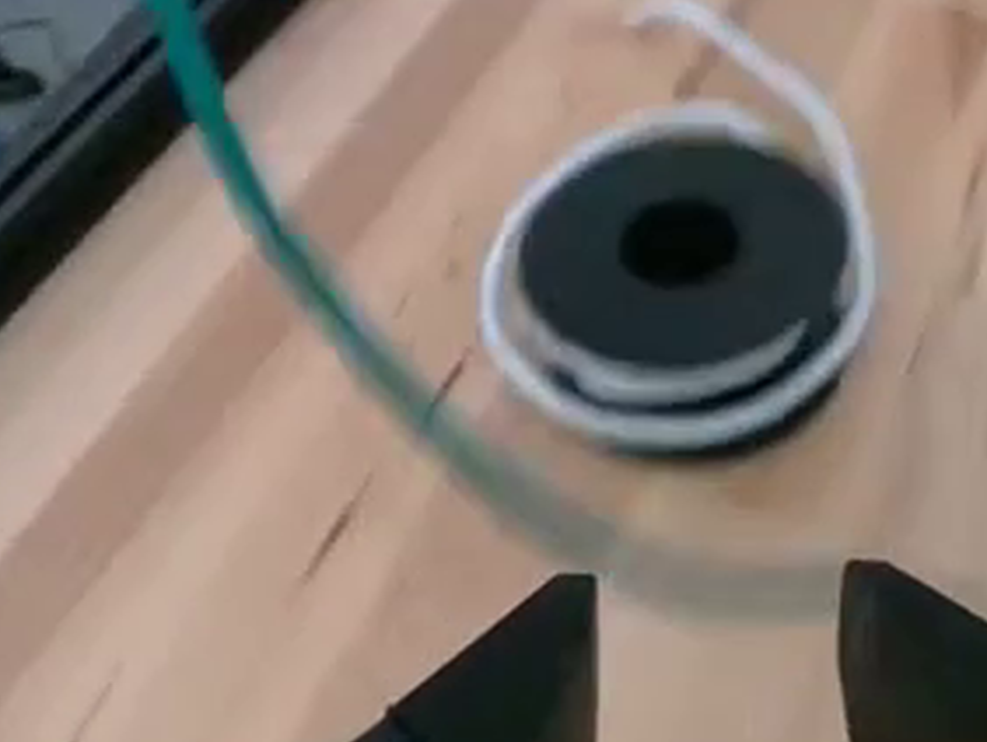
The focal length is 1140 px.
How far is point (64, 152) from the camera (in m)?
0.308
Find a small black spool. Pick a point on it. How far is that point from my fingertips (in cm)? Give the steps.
Where the fingertips would meet: at (730, 626), depth ≈ 11.0 cm
Small black spool: at (680, 257), depth ≈ 24.0 cm
Ahead = object depth − fingertip depth = 24.0 − 11.0 = 13.0 cm
Right of the fingertips ≈ 0.2 cm
Down from the fingertips ≈ -5.5 cm
Straight-line distance = √(ahead² + right² + down²) = √(13.0² + 0.2² + (-5.5)²) = 14.1 cm
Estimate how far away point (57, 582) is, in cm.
24.6
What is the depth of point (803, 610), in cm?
21.7
